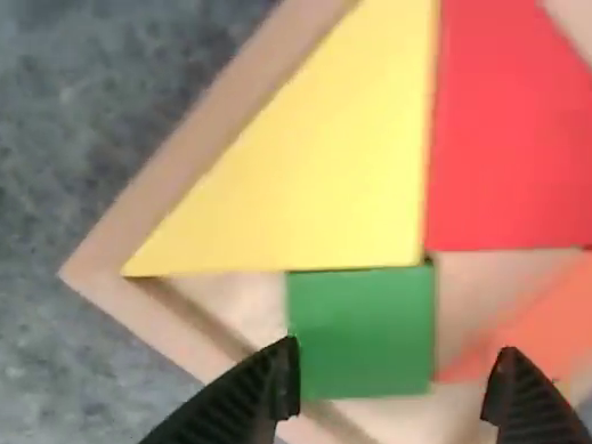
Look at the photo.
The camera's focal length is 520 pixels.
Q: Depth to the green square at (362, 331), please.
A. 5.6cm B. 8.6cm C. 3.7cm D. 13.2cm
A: D
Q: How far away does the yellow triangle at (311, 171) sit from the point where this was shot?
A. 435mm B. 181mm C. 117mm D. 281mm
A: C
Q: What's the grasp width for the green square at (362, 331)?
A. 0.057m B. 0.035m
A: B
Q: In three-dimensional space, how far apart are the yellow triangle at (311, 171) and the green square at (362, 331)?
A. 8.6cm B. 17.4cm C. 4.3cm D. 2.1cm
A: C
